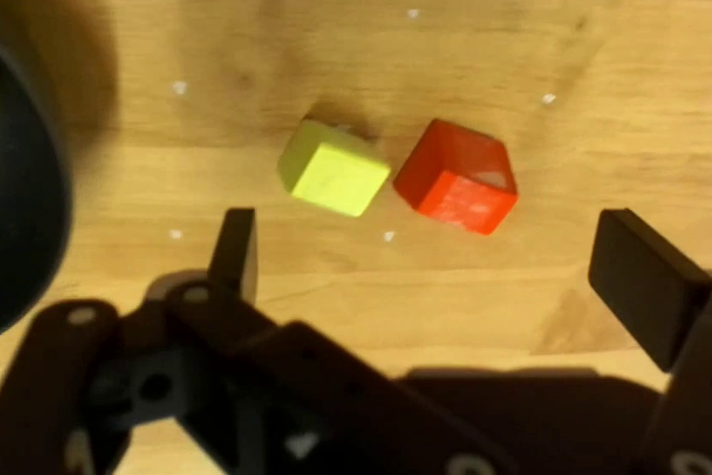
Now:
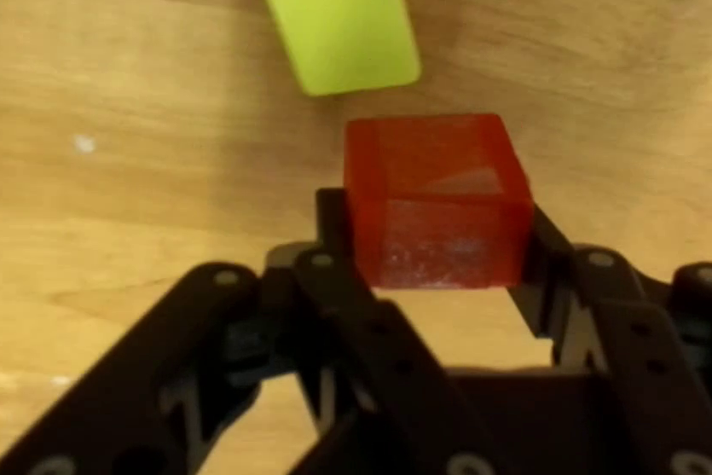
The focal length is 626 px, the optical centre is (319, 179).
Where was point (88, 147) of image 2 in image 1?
[177, 235]
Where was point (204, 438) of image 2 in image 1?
on the gripper
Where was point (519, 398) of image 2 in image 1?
on the gripper
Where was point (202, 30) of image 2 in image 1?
[252, 161]
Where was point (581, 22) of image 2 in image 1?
[490, 128]
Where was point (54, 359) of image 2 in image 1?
hidden
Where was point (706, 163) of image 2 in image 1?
[581, 195]
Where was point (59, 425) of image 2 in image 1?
on the gripper
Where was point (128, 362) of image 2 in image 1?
on the gripper
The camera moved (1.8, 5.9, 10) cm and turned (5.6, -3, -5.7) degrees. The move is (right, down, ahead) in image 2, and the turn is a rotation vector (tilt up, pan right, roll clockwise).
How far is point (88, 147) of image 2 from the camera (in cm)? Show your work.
Match in image 1: (177, 235)
Lens distortion: small
Without the rotation = (177, 235) rotated by (-5.6, 3, 5.7) degrees = (202, 284)
Disparity in y = 284 - 147 = 137 px
Pixels from centre = 284 - 179 = 105 px
Depth = (focal length · move down - pixels from centre · move ahead) / disparity = (626 · 5.9 - 105 · 10) / 137 = (3693.4 - 1050) / 137 = 2643.4 / 137 = 19.3 cm
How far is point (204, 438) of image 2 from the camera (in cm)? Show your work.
Match in image 1: it moves with the camera, so can't triangulate
Estimated depth ≈ 10.6 cm
